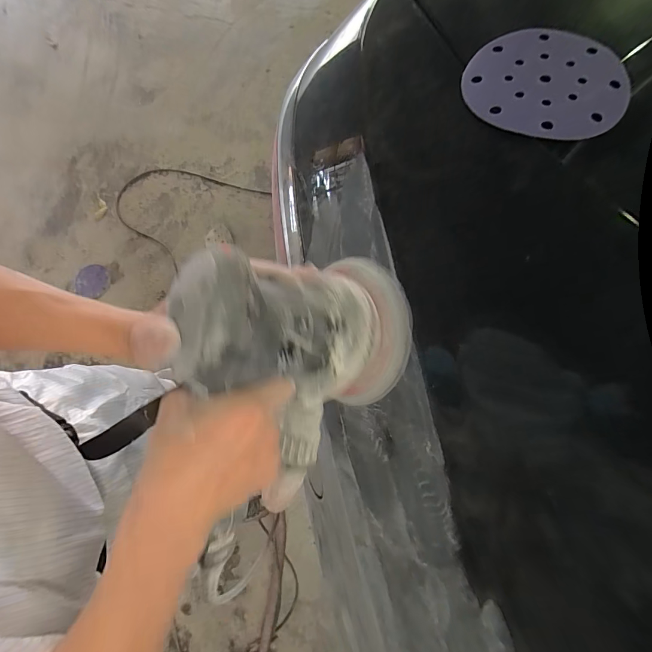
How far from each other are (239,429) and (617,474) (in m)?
0.503

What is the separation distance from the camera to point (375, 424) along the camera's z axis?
34.1cm

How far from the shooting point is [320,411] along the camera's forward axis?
34.2 centimetres

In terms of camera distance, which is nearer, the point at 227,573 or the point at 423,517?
the point at 423,517

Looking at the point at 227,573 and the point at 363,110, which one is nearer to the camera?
the point at 363,110

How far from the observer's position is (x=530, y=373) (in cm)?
53.1

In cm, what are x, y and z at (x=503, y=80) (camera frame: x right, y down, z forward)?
(17.5, -24.2, 34.6)

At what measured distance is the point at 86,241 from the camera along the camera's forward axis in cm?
148.1

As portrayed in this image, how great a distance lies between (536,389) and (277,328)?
454 millimetres

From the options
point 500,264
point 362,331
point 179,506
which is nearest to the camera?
point 179,506

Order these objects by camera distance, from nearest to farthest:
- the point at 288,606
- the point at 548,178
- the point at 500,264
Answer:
1. the point at 548,178
2. the point at 500,264
3. the point at 288,606

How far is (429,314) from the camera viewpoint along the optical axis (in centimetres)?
56.1

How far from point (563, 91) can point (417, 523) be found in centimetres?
42.1

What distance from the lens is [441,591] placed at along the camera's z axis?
0.297 m

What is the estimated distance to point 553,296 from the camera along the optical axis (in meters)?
0.494

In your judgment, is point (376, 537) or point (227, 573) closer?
point (376, 537)

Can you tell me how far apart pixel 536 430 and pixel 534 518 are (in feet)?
0.387

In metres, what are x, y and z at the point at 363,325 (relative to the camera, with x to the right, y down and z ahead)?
(0.033, -0.001, 0.302)

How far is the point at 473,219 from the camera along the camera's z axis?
0.455 m

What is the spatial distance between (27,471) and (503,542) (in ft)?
1.821

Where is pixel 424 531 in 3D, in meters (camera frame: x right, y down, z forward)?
(0.086, 0.179, 0.306)

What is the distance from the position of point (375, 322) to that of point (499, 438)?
0.361 m

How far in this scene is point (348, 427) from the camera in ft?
1.203
